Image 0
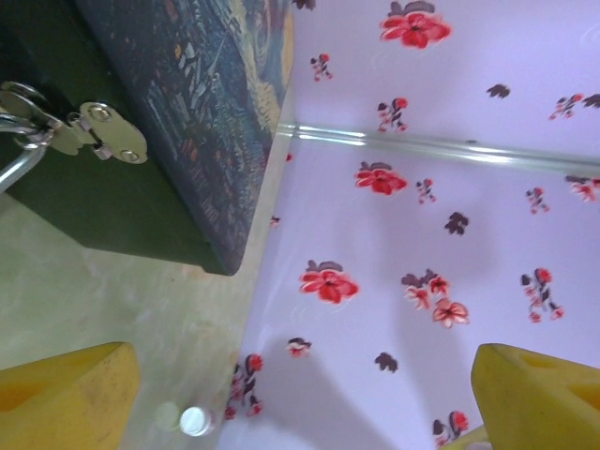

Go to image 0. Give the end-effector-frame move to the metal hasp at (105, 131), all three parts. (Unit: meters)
You'd move 0.049 m to the left, 0.048 m up and 0.020 m forward.
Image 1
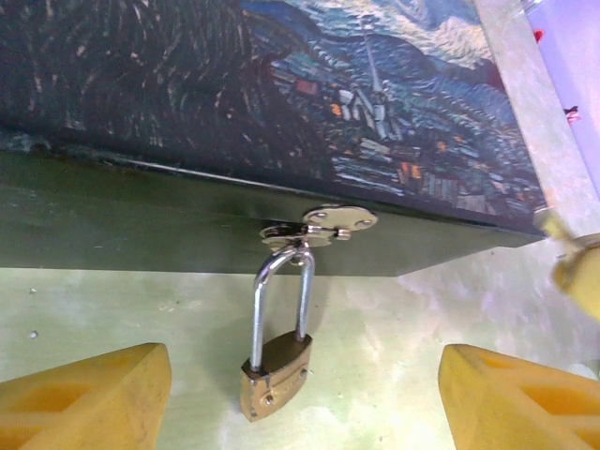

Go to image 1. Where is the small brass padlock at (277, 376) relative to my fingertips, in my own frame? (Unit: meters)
Move the gripper 0.010 m to the left, 0.038 m down and 0.019 m forward.
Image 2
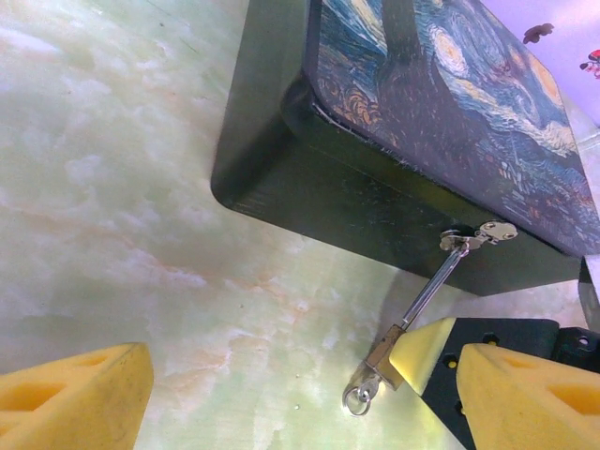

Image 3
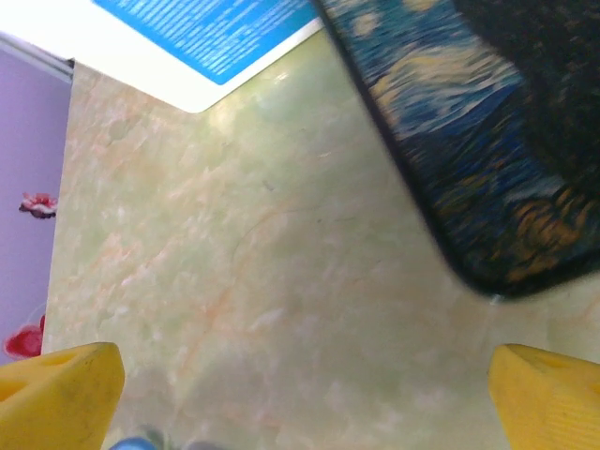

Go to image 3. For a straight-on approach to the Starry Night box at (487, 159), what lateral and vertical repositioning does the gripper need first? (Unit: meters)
0.049 m to the right and 0.040 m up, roughly.
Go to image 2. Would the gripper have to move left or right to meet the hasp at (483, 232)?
It's right for the hasp at (483, 232).
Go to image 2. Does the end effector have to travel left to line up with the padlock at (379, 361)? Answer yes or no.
No
